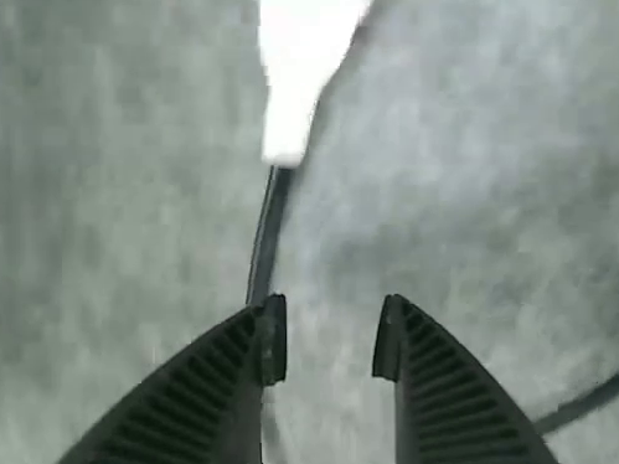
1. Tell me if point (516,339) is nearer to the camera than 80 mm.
No.
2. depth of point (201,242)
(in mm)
142 mm.
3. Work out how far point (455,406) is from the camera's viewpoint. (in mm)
93 mm.
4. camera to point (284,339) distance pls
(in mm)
123 mm.
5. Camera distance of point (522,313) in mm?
146 mm.
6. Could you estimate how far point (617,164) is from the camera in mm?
131 mm.
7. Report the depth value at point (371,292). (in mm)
146 mm.
